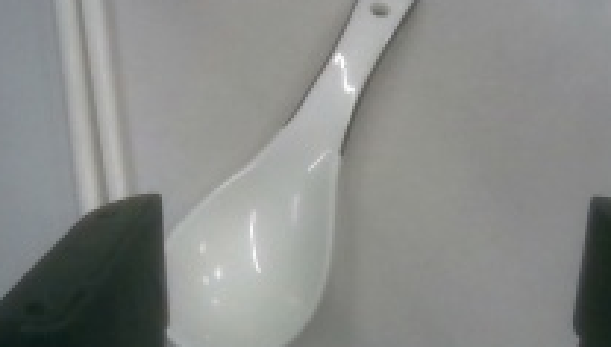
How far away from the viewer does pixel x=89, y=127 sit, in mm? About 194 mm from the camera.
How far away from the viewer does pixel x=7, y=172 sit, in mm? About 189 mm from the camera.
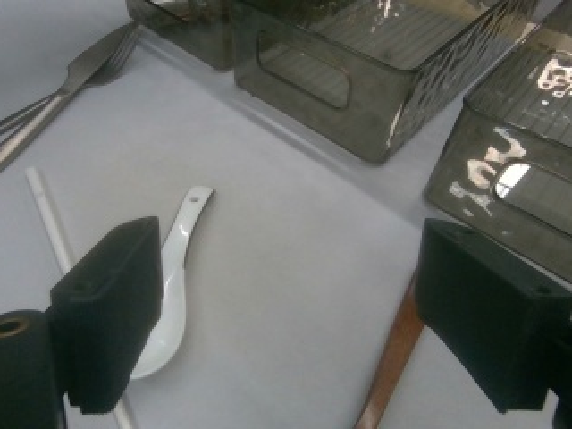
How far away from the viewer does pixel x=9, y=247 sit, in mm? About 227 mm from the camera.
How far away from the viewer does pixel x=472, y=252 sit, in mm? About 83 mm from the camera.
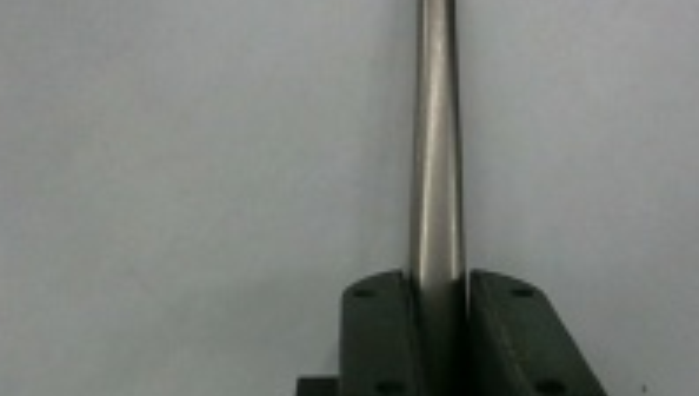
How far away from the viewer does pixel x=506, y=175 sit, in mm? About 111 mm from the camera.
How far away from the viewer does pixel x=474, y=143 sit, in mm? About 110 mm from the camera.
